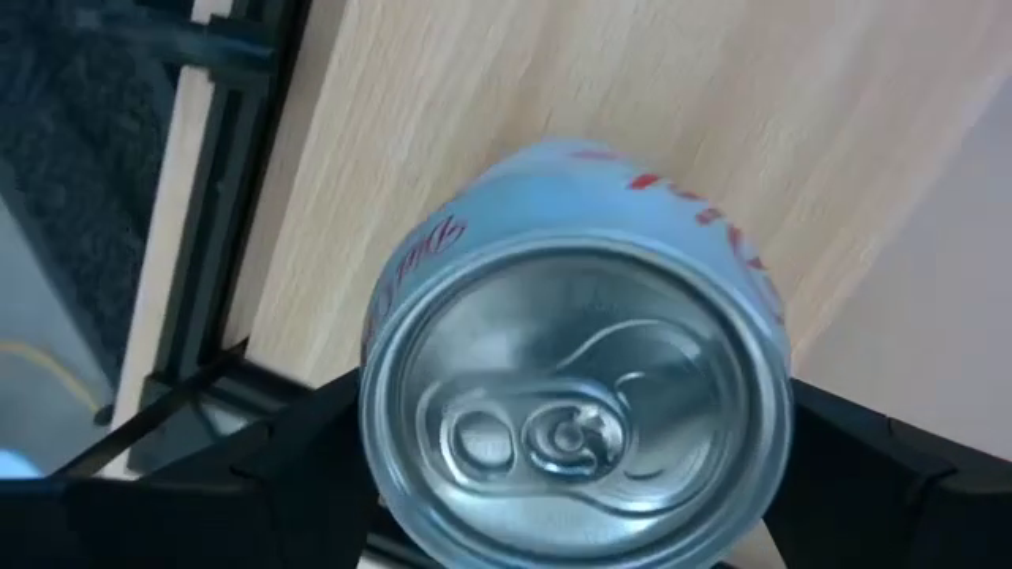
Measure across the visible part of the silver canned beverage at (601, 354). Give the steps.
True size ≈ 5.9 cm
Endpoints: (361, 354), (788, 354)
Size in pixels = 788 − 361 = 427 px
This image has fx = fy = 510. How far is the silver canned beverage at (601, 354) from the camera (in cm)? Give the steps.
Depth = focal length × true size / size in pixels = 510 × 5.9 / 427 = 7.0 cm
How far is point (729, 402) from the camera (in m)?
0.071
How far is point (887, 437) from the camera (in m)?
0.069
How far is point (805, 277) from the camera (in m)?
0.160
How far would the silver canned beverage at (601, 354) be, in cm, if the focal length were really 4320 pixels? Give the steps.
Depth = focal length × true size / size in pixels = 4320 × 5.9 / 427 = 59.7 cm
